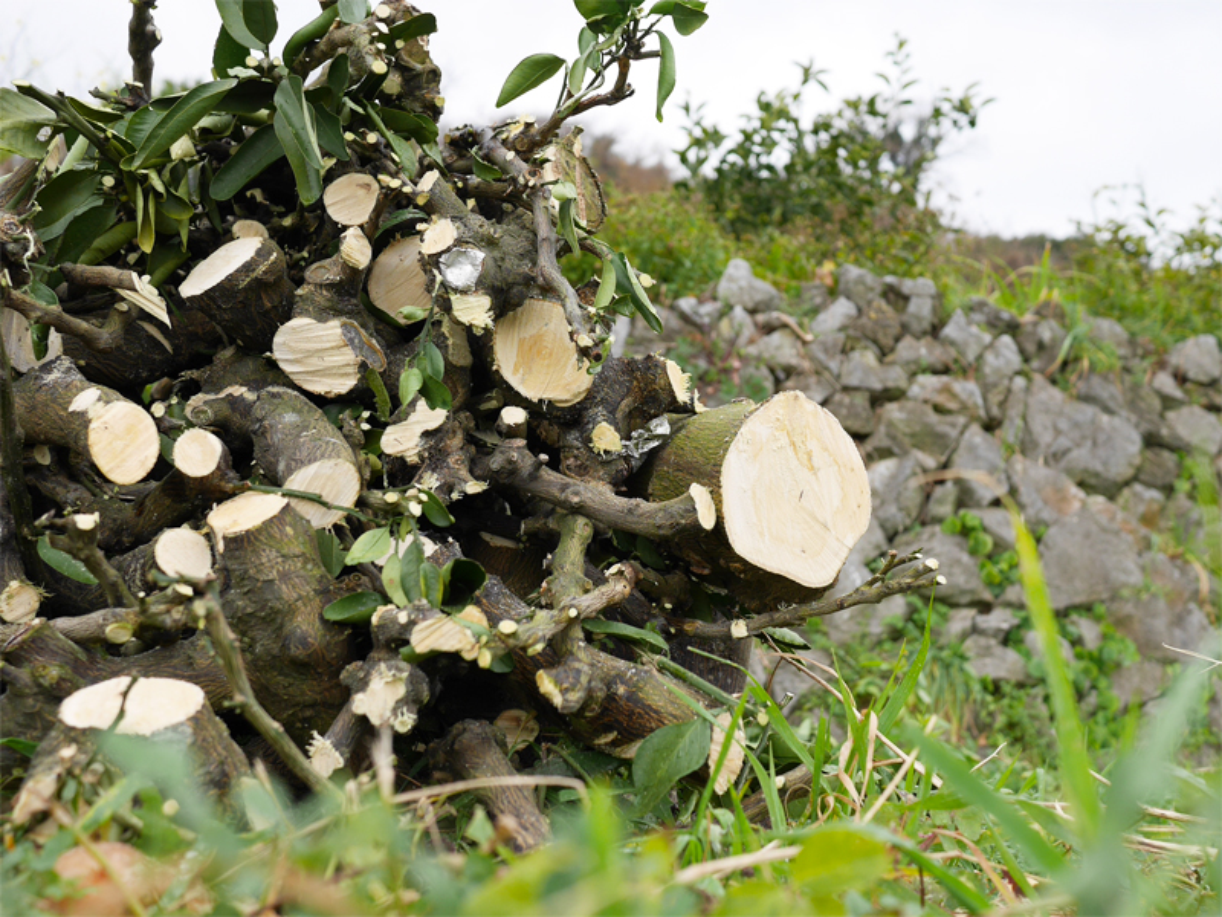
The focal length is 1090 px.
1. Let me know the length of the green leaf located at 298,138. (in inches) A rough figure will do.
4 in
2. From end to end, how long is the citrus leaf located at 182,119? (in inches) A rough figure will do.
4 in
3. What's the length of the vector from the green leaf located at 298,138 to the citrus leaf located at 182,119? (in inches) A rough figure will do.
4 in
